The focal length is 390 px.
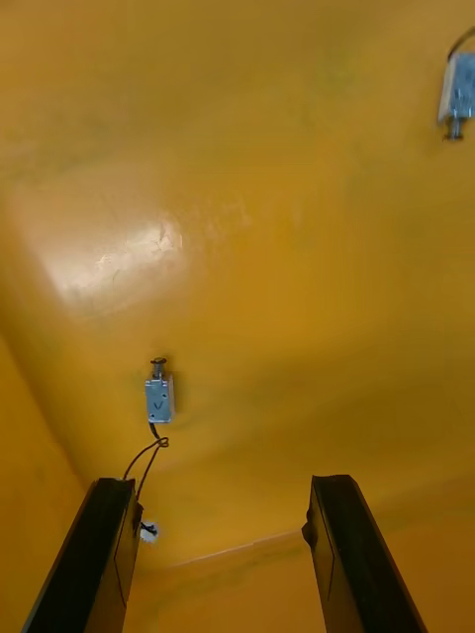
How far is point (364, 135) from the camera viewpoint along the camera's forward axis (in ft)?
0.503

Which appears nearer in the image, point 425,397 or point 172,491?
point 425,397

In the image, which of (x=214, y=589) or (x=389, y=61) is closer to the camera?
(x=389, y=61)

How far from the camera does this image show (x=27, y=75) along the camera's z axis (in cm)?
15.8

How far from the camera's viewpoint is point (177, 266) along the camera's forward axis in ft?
0.554

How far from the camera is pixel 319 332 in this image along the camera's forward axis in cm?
17.0

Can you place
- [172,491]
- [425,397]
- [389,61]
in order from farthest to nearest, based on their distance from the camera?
[172,491] > [425,397] > [389,61]

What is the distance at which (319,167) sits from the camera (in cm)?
15.7

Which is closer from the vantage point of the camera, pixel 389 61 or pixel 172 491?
pixel 389 61

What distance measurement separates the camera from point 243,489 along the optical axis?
0.188 meters

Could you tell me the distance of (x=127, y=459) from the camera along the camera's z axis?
190 millimetres

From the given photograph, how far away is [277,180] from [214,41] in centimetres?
5.9

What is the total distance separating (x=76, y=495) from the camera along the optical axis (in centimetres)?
19.2

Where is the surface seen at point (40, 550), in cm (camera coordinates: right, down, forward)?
(-7.9, 10.3, 16.2)

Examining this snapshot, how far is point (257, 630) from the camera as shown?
0.158 meters

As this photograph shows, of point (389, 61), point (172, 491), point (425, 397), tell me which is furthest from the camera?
point (172, 491)

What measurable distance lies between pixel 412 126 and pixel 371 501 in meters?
0.167

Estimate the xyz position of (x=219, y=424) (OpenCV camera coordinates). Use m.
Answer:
(-0.004, 0.055, 0.182)

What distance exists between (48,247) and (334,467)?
16.4 cm

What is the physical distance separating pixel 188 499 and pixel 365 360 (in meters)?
0.110

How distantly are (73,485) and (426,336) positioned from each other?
0.181 metres

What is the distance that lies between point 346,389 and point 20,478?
14.7cm

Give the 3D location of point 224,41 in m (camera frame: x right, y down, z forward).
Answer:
(-0.002, -0.104, 0.151)
